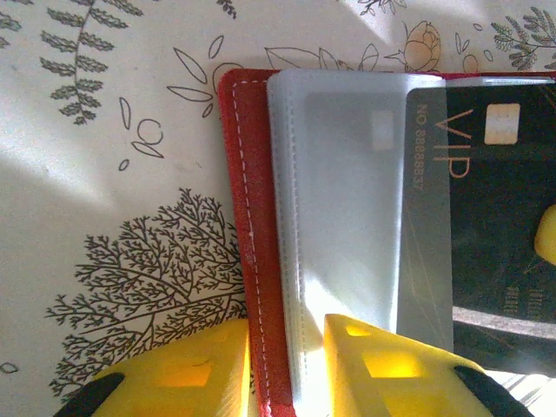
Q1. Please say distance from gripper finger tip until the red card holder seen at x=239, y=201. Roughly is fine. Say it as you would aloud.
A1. forty millimetres

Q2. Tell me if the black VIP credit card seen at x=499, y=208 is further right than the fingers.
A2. yes

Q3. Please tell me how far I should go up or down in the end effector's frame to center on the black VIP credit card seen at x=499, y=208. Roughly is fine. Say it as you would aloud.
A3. up: thirty millimetres

